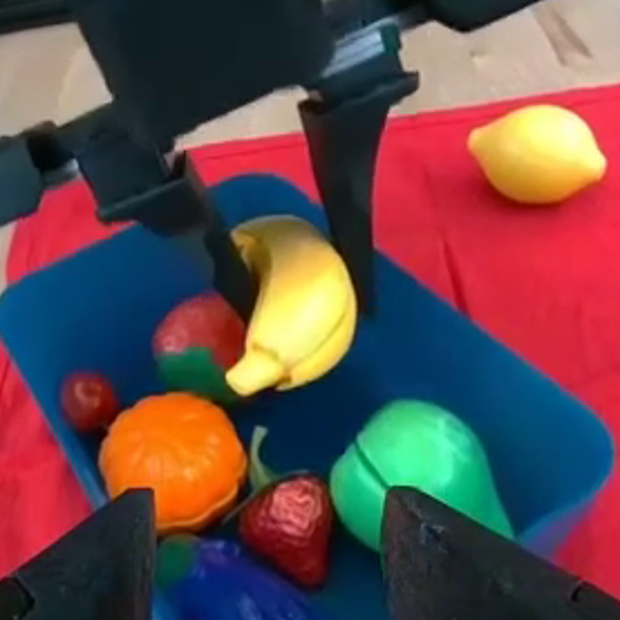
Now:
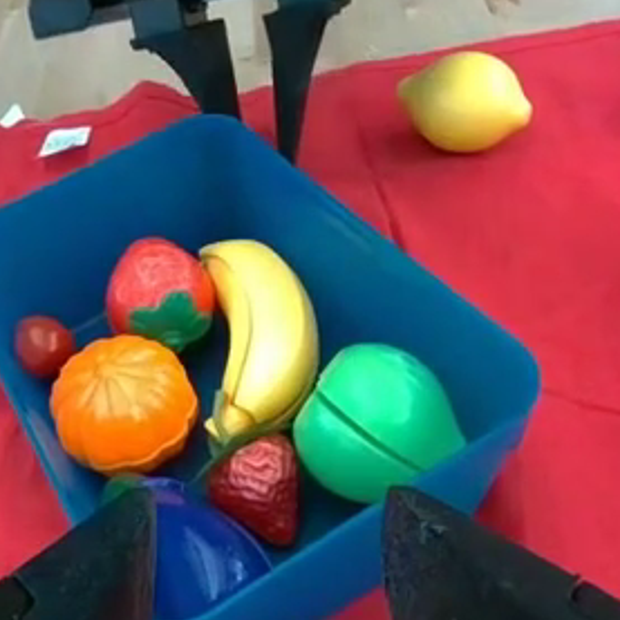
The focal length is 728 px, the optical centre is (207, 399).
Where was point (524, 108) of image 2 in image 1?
[598, 162]
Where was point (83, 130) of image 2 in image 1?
hidden
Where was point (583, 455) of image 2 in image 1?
out of view
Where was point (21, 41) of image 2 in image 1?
[90, 77]
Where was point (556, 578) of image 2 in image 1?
on the gripper
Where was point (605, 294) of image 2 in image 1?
out of view
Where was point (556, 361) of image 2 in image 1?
out of view
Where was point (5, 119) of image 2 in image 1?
hidden
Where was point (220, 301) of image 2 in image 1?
hidden
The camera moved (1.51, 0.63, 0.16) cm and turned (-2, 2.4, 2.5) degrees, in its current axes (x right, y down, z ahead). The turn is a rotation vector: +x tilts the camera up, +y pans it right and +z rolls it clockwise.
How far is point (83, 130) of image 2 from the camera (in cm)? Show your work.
Match in image 1: hidden, so can't triangulate
Estimated depth ≈ 42.1 cm
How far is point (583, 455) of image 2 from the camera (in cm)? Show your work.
Match in image 1: out of view, so can't triangulate
Estimated depth ≈ 23.9 cm
